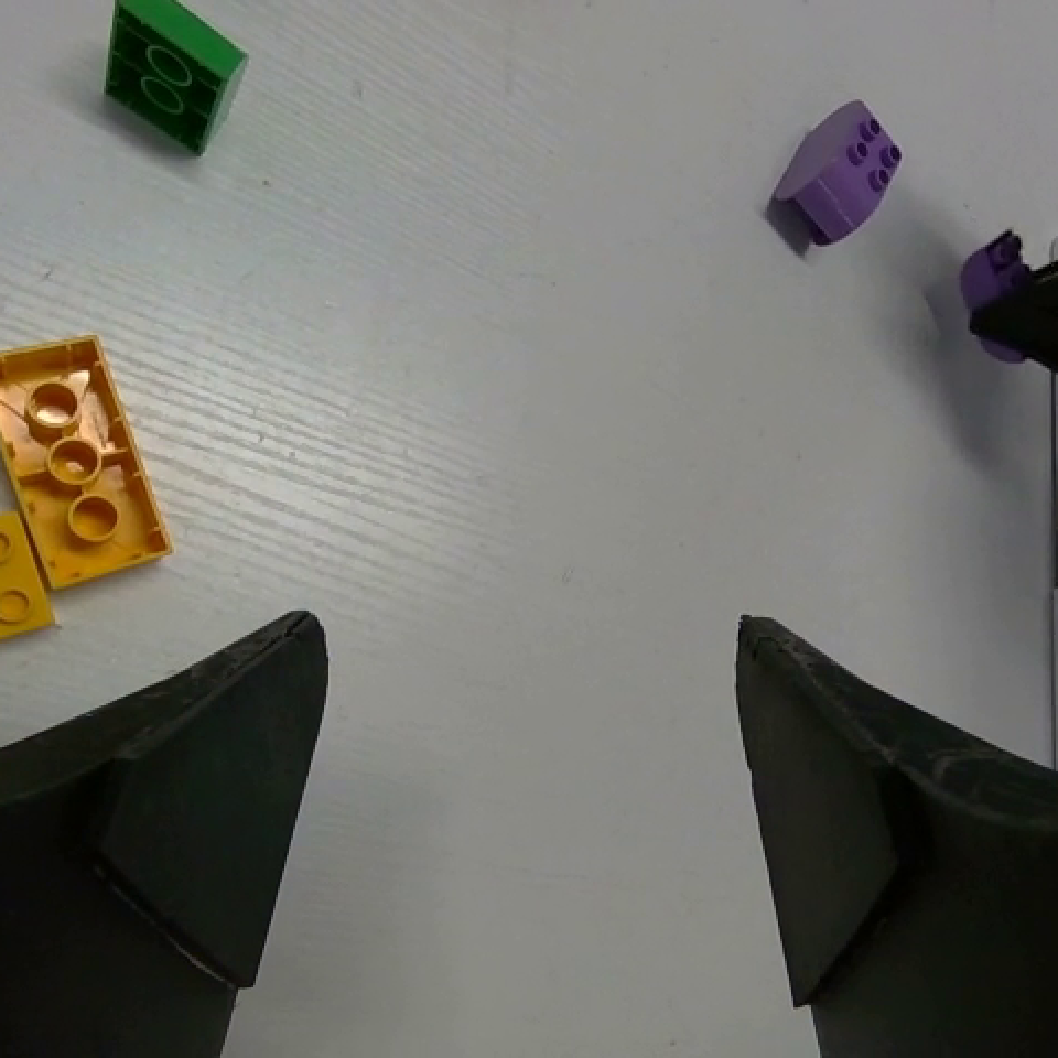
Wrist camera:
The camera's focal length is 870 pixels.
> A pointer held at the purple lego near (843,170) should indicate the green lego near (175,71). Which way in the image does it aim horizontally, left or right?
Left
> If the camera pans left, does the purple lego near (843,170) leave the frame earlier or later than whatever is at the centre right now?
Earlier
